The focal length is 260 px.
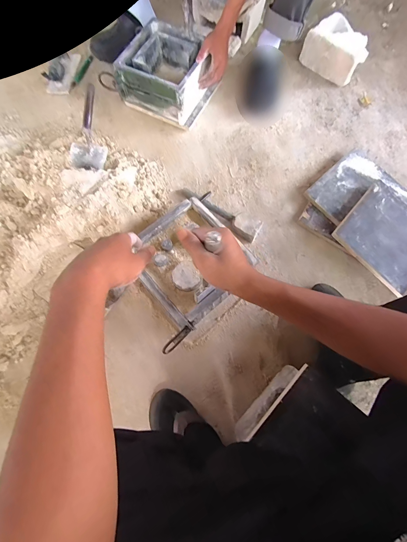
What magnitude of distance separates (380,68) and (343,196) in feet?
1.842

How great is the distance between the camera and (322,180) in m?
0.793

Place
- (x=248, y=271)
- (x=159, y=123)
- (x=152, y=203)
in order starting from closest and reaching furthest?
(x=248, y=271)
(x=152, y=203)
(x=159, y=123)

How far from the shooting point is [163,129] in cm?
85.3

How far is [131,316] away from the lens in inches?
27.78

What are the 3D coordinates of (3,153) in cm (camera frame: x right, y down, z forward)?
(-58.5, -34.3, 77.4)

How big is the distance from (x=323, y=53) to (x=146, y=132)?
24.85 inches

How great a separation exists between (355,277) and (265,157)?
0.451 meters

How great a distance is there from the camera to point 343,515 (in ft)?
1.293

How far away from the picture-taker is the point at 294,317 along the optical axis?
0.351 meters

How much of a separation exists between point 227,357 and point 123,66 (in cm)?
85.8

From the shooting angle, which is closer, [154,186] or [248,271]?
[248,271]

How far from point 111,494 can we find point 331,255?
73.8 centimetres

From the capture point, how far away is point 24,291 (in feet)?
2.258

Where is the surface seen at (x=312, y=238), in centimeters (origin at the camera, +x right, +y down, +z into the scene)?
(31.6, -9.5, 76.5)

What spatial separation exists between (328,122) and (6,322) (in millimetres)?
1121

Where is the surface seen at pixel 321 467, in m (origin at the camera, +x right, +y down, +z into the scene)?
(0.193, 0.323, 0.434)

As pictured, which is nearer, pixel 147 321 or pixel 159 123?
pixel 147 321

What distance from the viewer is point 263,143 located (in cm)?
84.2

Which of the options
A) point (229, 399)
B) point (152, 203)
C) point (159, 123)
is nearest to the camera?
point (229, 399)

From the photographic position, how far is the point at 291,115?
0.873 m

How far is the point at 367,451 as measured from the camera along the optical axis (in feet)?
1.461
